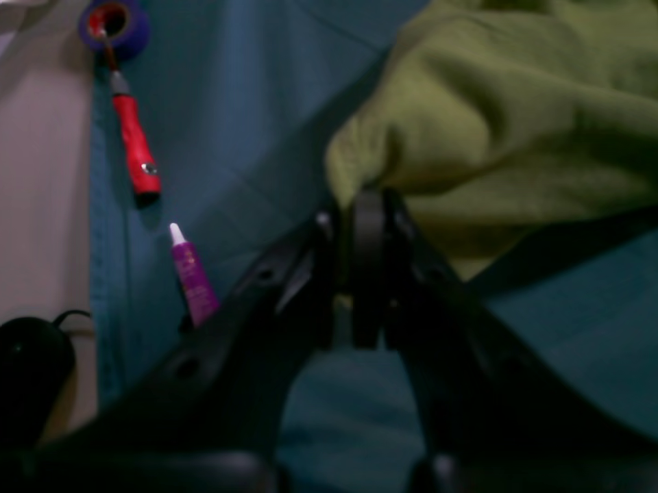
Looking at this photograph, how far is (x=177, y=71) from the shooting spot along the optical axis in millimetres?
315

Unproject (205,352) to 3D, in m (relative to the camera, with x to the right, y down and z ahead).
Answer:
(-0.021, 0.018, 0.066)

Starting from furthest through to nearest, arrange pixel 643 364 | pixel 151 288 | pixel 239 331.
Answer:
pixel 151 288, pixel 643 364, pixel 239 331

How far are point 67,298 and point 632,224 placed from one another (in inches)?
15.68

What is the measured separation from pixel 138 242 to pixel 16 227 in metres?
0.11

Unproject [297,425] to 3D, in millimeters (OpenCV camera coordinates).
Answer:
(-20, 116, 241)

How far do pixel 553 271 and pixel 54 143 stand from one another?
39.6cm

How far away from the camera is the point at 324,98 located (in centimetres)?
28.4

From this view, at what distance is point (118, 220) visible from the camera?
0.29 metres

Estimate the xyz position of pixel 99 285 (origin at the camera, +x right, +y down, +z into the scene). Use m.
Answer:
(-0.158, 0.027, 0.271)

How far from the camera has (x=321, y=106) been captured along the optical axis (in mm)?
284

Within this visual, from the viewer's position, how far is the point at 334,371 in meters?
0.24

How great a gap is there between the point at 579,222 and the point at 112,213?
1.084ft

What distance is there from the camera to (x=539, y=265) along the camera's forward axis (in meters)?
0.23

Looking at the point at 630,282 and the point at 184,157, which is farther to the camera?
the point at 184,157

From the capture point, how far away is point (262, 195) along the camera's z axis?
27.8cm

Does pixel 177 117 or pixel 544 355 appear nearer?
pixel 544 355

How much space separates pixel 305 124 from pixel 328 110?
0.02 m

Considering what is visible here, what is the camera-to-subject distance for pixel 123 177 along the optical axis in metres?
0.30

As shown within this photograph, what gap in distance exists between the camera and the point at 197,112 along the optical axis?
0.996ft

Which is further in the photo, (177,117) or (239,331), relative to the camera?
(177,117)

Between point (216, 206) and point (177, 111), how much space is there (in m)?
0.09

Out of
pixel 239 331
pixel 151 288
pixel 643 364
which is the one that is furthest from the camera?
pixel 151 288
